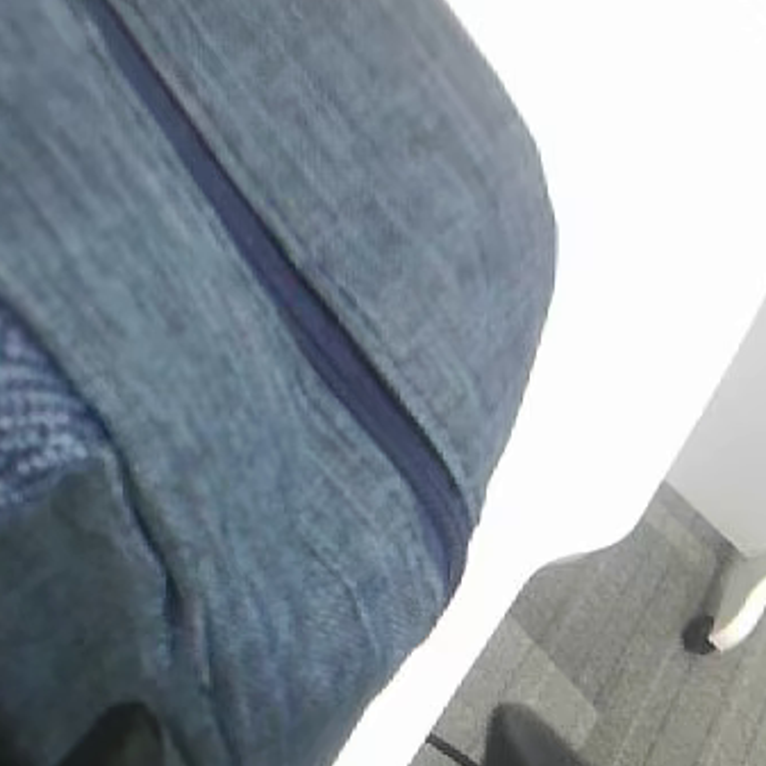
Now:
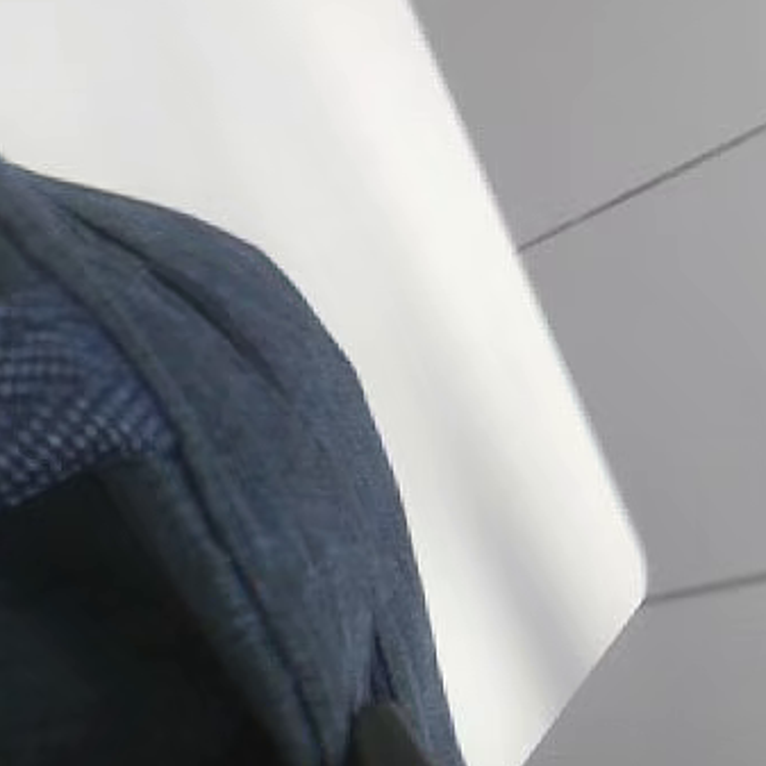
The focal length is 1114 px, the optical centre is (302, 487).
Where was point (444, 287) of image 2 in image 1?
out of view
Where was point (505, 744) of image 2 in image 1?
[733, 248]
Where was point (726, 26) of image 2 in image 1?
out of view
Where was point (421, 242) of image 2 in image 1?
out of view
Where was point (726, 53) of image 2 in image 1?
out of view
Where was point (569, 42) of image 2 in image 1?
out of view
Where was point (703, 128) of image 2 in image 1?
out of view
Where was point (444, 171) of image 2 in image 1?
out of view
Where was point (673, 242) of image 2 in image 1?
out of view
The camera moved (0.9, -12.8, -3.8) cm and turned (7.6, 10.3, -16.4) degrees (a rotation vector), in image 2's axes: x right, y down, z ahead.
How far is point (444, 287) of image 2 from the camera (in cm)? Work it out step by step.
Same point in image 1: out of view, so can't triangulate
Estimated depth ~ 66.6 cm
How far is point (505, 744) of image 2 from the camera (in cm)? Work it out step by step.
Same point in image 1: (733, 248)
Lens distortion: small
With the camera's turn undone = (733, 248) rotated by (-7.6, -10.3, 16.4) degrees = (539, 501)
Parallax in y = 501 - 744 = -243 px
Pixels from centre = 501 - 487 = 14 px
Depth = (focal length * move down - pixels from centre * move ahead) / parallax = (1114 * (-12.8) - 14 * (-3.8)) / (-243) = (-14259.2 - (-53.2)) / (-243) = -14206 / (-243) = 58.5 cm
